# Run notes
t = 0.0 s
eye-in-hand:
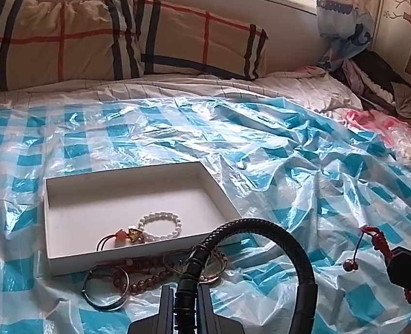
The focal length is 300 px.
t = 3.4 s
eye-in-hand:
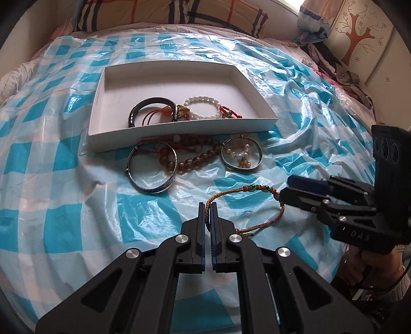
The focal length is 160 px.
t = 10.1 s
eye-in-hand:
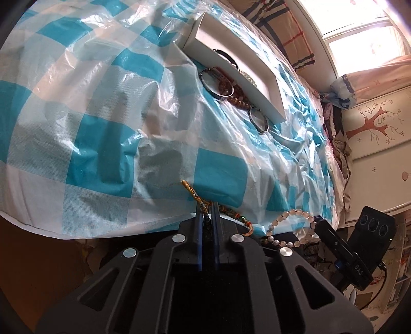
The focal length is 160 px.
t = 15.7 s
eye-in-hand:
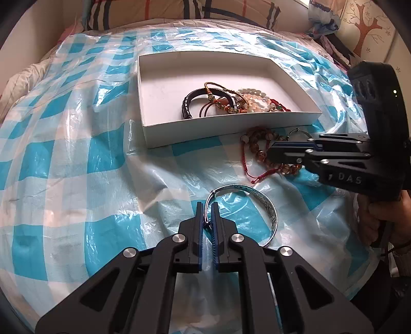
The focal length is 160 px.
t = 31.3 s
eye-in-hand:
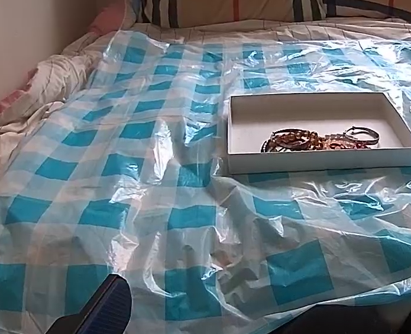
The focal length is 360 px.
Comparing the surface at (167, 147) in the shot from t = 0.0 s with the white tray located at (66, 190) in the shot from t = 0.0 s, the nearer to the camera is the white tray located at (66, 190) in the shot from t = 0.0 s.
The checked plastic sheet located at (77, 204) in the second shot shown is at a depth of 12.7 cm.
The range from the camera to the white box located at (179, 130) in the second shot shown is 19.4 cm.
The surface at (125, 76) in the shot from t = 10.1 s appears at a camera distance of 11.3 cm.
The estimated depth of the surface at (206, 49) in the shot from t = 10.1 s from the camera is 19.7 cm.
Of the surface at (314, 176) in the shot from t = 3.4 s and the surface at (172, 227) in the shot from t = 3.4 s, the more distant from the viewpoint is the surface at (314, 176) in the shot from t = 3.4 s.
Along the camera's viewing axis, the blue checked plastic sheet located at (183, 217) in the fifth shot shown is 43.4 cm out.
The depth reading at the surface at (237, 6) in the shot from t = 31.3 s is 115.1 cm.
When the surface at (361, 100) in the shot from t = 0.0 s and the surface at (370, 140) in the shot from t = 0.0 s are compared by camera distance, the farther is the surface at (361, 100) in the shot from t = 0.0 s.
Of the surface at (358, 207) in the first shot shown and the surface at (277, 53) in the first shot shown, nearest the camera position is the surface at (358, 207) in the first shot shown.
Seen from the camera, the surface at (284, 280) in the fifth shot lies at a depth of 33.0 cm.
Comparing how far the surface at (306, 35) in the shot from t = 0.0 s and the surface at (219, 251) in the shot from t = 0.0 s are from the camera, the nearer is the surface at (219, 251) in the shot from t = 0.0 s.
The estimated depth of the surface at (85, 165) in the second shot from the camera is 14.4 cm.
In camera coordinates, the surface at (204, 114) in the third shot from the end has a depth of 14.9 cm.
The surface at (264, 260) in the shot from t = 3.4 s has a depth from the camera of 6.7 cm.
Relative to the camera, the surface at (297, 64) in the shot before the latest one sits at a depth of 37.1 cm.
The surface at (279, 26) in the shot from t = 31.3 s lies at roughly 112.9 cm from the camera.
